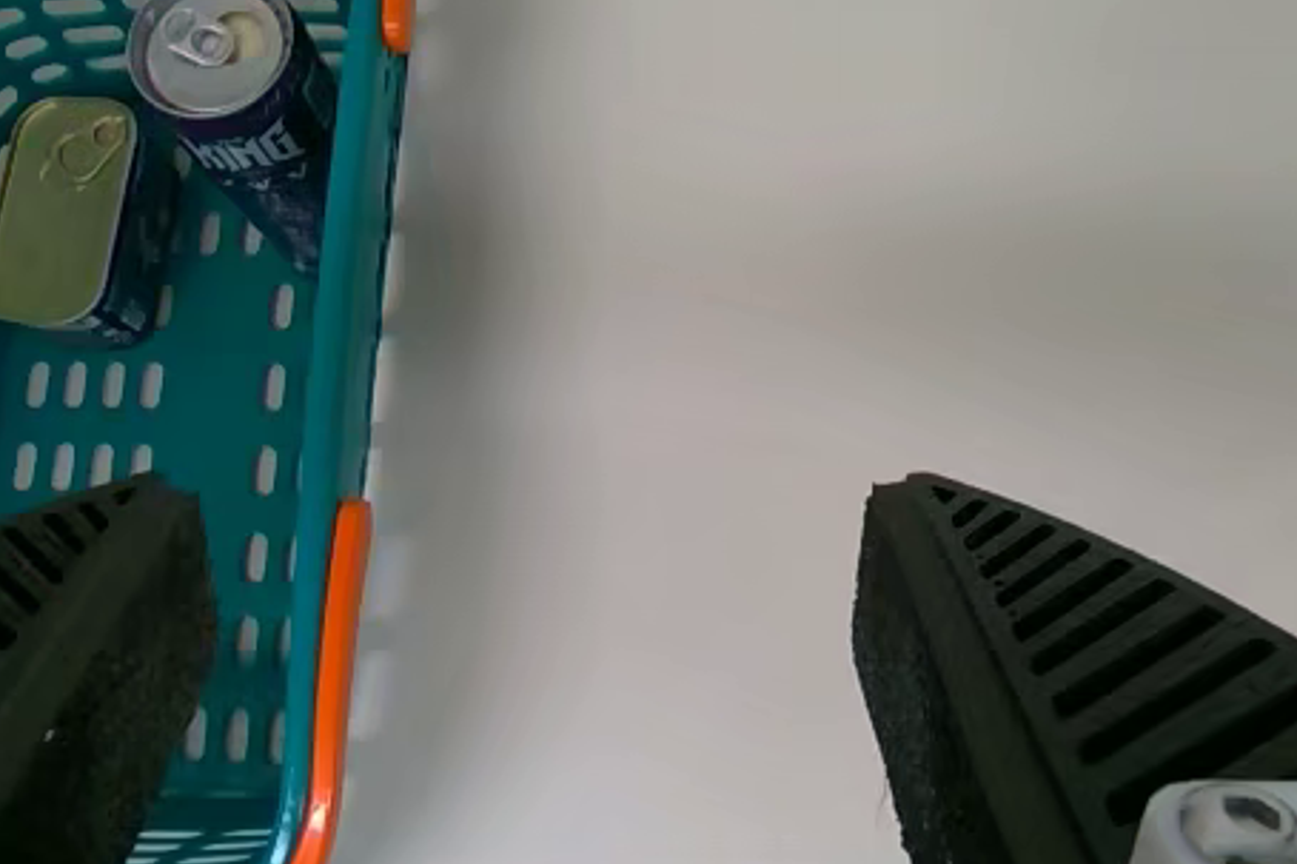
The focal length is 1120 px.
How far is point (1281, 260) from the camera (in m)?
0.332
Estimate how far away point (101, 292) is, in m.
0.446
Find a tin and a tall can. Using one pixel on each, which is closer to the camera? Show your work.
Tin: at (86, 206), depth ≈ 45.7 cm
Tall can: at (226, 64), depth ≈ 35.2 cm
Depths: 35.2 < 45.7
Answer: tall can
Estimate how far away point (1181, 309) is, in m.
0.330
